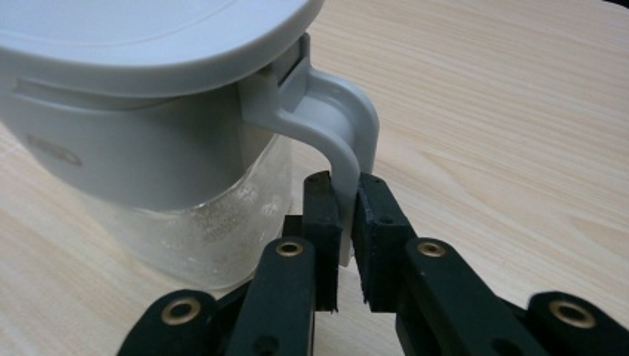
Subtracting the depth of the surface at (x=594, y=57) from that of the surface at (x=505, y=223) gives -0.11 m.
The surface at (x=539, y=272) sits 0.16 m from the camera.
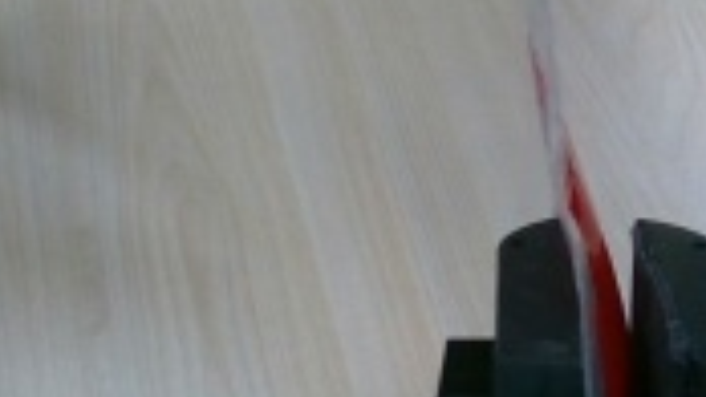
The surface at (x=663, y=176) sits 0.29 m from the camera.
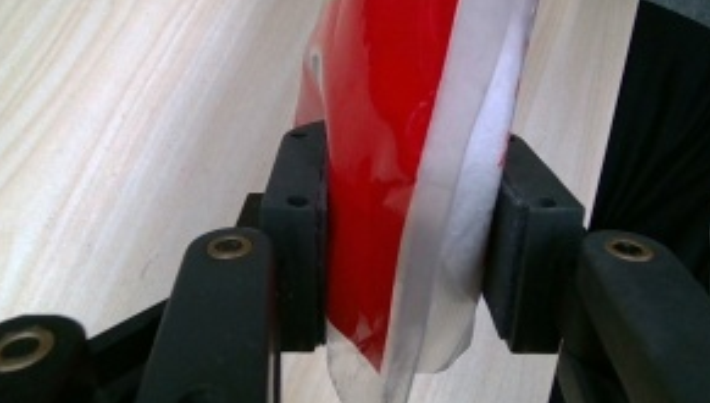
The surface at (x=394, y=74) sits 0.08 m from the camera.
